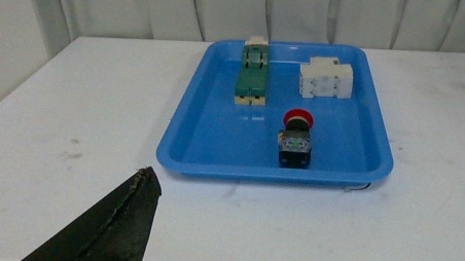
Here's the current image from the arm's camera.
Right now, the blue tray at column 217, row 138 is 44.0cm from the gripper tips.
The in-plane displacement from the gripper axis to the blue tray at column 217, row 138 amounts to 8.9cm to the left and 25.3cm down.
